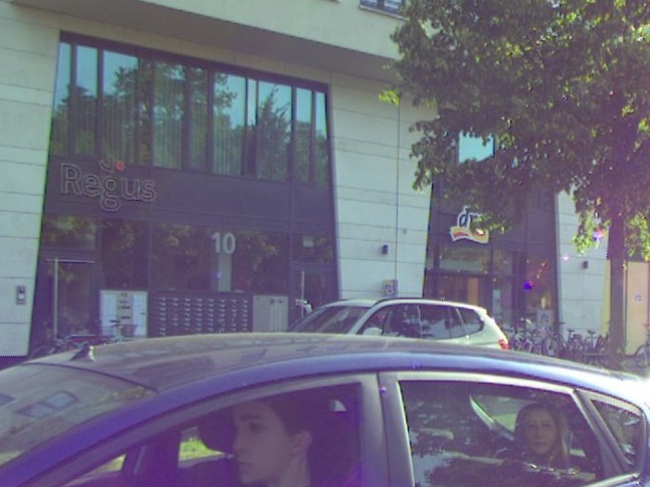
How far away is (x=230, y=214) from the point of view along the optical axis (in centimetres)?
2424

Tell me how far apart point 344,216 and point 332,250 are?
905 mm

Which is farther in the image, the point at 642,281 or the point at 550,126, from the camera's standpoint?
the point at 642,281

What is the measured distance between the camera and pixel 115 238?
22643mm

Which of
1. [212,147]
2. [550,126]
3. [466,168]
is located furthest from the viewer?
[212,147]

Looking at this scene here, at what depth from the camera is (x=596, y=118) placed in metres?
11.2

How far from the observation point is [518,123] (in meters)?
10.9

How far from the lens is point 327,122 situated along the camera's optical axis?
2587 cm

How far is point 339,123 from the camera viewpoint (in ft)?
85.1

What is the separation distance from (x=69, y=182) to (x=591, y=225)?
482 inches

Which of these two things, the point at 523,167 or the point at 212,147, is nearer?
the point at 523,167

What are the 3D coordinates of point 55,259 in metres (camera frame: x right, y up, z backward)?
(-5.56, -0.35, -21.79)

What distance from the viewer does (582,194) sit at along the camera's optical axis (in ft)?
37.4

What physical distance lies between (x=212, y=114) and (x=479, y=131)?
1177cm

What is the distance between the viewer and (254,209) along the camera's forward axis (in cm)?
2466

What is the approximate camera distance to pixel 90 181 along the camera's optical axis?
73.3 feet

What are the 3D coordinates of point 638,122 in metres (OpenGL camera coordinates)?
(3.79, 1.42, -11.84)

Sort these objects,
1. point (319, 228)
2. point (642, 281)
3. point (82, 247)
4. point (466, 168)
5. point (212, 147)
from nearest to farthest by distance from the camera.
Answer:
1. point (466, 168)
2. point (82, 247)
3. point (212, 147)
4. point (319, 228)
5. point (642, 281)

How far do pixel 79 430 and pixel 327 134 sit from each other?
23471 mm

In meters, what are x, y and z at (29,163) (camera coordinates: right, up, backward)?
(-5.97, 1.55, -21.58)

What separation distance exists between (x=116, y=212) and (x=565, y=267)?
14.4 m

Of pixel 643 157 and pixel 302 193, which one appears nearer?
pixel 643 157

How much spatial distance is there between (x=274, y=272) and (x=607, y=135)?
1963cm
